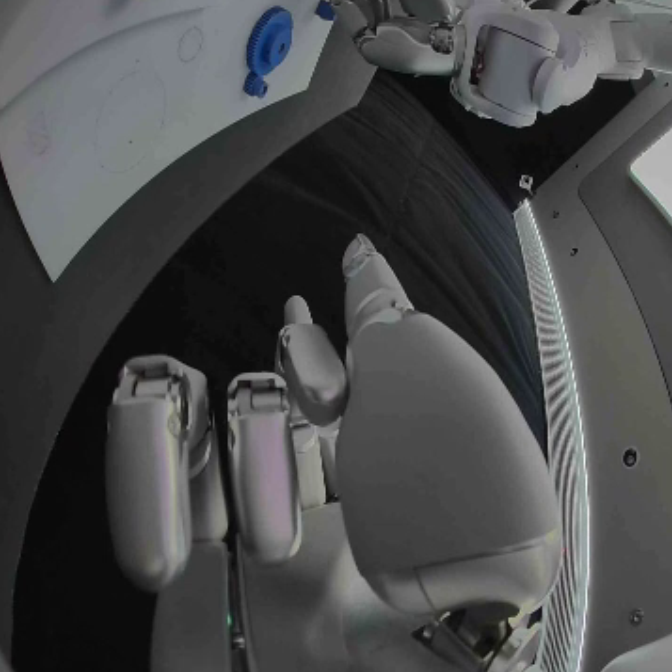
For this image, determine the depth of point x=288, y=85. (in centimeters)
about 28.7 centimeters

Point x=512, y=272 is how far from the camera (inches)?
about 63.2 inches

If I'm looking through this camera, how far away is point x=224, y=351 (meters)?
about 0.474 meters

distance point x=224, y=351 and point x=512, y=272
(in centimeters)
about 196.2 centimeters

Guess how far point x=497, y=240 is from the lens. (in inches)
about 64.7 inches

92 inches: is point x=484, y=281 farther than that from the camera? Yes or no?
no

